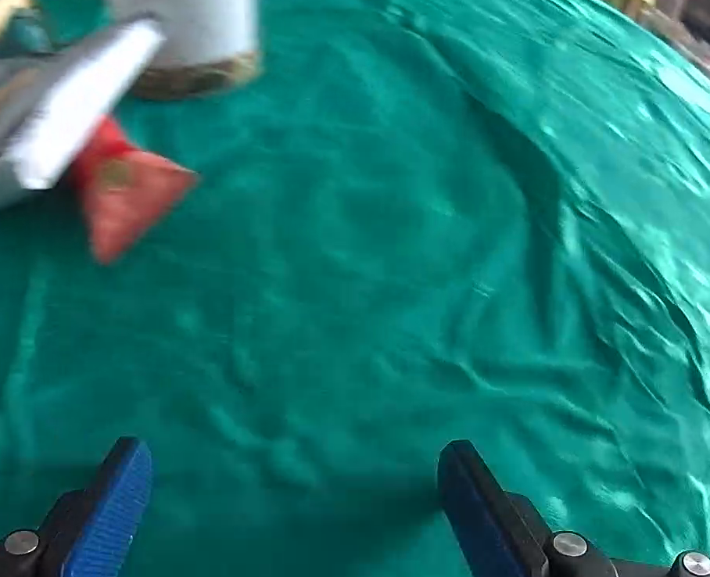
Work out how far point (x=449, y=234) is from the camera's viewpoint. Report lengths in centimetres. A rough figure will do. About 15 centimetres.
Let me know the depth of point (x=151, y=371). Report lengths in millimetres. About 110 millimetres.
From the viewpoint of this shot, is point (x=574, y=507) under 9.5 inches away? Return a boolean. True
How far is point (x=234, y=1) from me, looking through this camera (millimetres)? About 191 millimetres.
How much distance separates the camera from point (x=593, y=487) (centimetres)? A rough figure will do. About 11 centimetres.
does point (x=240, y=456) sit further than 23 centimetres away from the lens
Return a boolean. False
